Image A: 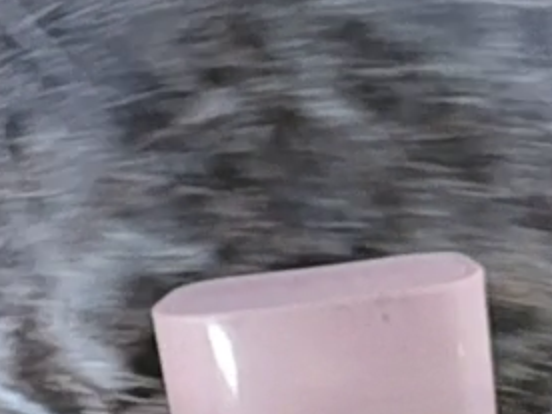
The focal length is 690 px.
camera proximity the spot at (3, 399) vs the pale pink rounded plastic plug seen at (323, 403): pale pink rounded plastic plug seen at (323, 403)
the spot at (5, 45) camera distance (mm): 151
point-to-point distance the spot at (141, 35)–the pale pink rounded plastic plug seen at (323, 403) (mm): 105
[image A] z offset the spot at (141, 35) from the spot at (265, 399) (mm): 75
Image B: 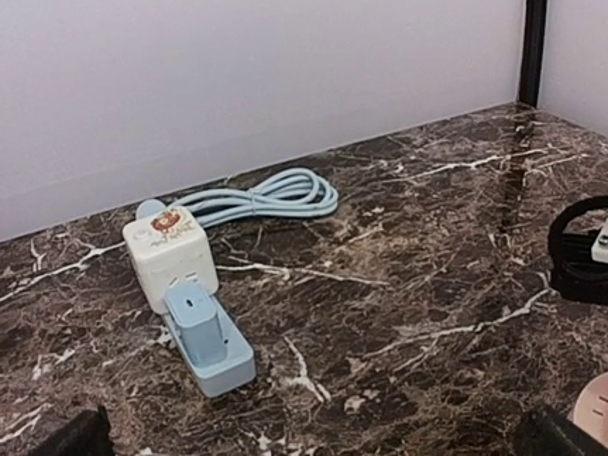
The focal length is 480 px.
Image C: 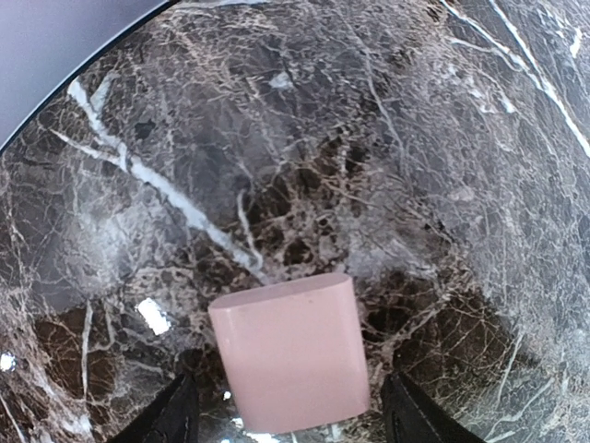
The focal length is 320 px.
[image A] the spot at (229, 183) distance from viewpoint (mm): 154
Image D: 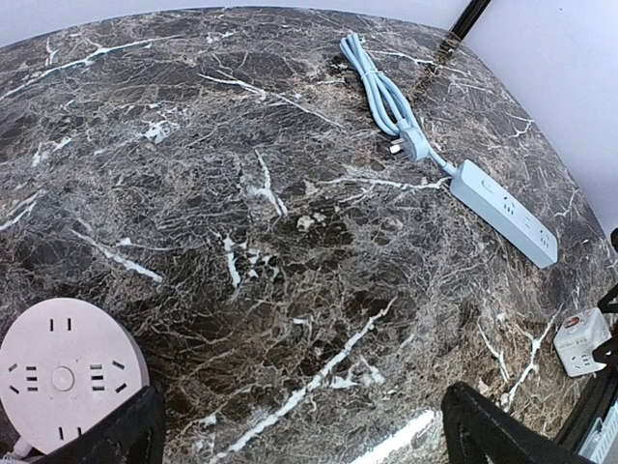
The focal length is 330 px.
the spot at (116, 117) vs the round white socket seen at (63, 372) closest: round white socket seen at (63, 372)
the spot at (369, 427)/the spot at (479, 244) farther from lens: spot at (479, 244)
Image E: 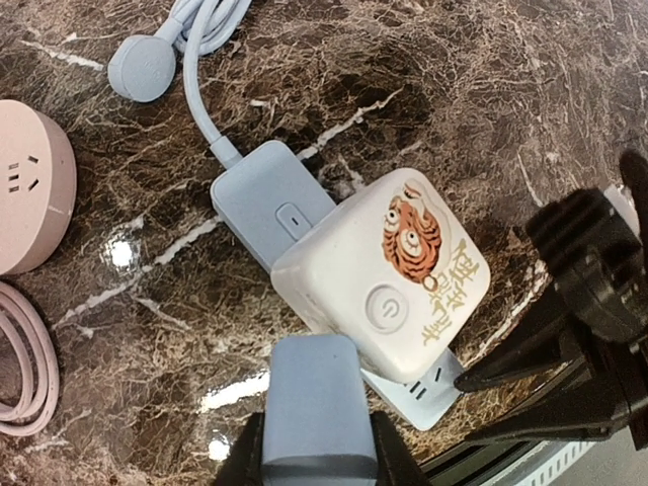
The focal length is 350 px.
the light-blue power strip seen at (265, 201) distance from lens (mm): 156
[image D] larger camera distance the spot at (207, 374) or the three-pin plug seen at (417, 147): three-pin plug seen at (417, 147)
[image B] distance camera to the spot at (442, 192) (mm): 550
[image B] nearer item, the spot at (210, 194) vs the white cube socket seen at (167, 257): white cube socket seen at (167, 257)
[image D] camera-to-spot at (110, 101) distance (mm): 275
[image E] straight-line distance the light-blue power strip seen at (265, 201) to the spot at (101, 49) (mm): 152
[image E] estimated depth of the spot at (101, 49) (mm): 165
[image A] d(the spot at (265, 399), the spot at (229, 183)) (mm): 80
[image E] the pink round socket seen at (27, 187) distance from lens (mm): 135
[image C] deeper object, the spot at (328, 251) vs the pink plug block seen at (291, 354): spot at (328, 251)
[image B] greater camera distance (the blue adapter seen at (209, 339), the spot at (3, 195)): spot at (3, 195)
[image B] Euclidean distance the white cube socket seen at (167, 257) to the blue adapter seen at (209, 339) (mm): 70
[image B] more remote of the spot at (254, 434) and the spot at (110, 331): spot at (110, 331)
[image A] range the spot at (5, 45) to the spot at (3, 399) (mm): 81
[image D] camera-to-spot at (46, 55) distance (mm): 279
